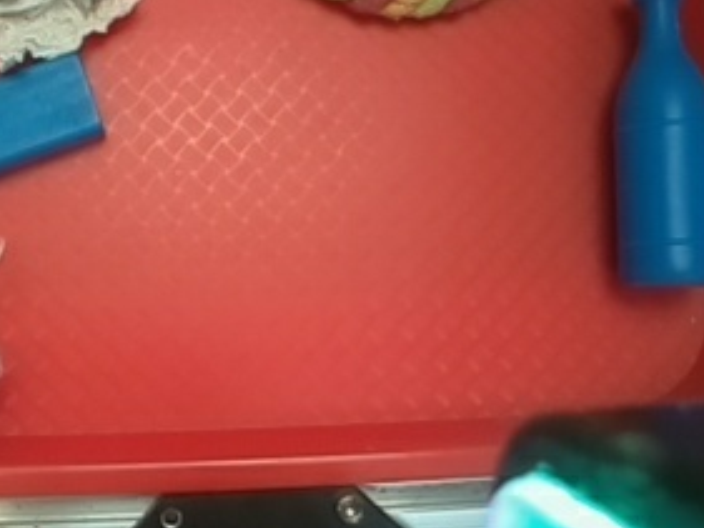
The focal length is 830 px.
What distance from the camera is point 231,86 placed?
30.9 cm

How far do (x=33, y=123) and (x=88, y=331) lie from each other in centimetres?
7.9

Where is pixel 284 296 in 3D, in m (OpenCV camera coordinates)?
(-0.024, 0.012, 0.308)

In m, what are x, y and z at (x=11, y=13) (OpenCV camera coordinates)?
(-0.124, -0.093, 0.287)

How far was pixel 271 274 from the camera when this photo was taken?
12.13 inches

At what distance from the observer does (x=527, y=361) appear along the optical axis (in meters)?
0.324

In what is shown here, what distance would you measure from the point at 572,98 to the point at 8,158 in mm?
215

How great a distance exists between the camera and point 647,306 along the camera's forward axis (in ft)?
1.099

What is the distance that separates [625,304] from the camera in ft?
1.093

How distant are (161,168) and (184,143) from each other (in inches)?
0.50

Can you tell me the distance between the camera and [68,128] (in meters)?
0.287

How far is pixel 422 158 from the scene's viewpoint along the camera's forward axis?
32.2cm

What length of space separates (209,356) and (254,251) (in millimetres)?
42

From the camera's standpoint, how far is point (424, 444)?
0.303 metres

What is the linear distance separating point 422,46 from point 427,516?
0.581 feet

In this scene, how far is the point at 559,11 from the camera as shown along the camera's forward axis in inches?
13.25

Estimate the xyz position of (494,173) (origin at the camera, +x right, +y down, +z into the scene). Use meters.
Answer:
(0.054, -0.034, 0.327)
